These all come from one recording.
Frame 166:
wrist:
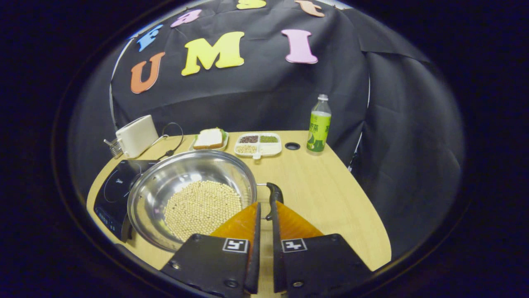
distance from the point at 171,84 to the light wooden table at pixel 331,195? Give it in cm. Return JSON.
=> {"answer_cm": 94.6}
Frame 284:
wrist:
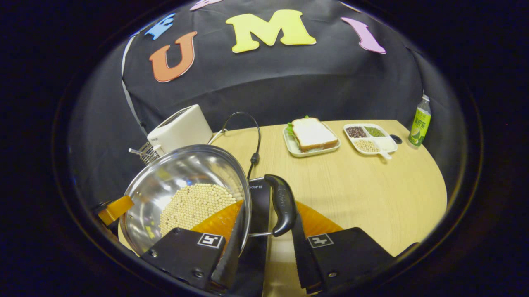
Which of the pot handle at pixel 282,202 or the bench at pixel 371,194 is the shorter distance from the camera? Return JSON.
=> {"answer": "pot handle"}
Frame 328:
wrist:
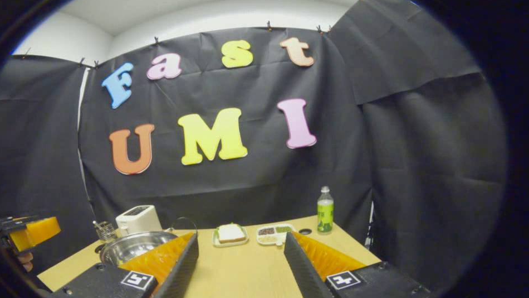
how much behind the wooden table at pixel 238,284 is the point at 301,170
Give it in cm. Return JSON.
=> {"answer_cm": 62.9}
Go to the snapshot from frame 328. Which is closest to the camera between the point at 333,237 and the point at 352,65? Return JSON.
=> {"answer": "point at 333,237"}
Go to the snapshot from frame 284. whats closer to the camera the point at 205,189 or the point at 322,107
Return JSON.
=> {"answer": "point at 205,189"}
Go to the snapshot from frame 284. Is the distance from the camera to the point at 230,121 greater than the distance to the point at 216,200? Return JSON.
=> {"answer": true}
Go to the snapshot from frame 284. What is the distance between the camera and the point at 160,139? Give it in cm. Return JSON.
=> {"answer_cm": 27.5}
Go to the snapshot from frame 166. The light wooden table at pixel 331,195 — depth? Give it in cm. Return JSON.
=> {"answer_cm": 27.0}
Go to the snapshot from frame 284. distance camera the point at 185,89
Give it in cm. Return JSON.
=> {"answer_cm": 48.3}
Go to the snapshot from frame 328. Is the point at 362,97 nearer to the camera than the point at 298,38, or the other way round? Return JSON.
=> {"answer": "point at 362,97"}
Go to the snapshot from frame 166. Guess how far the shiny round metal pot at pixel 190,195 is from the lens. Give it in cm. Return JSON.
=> {"answer_cm": 25.9}
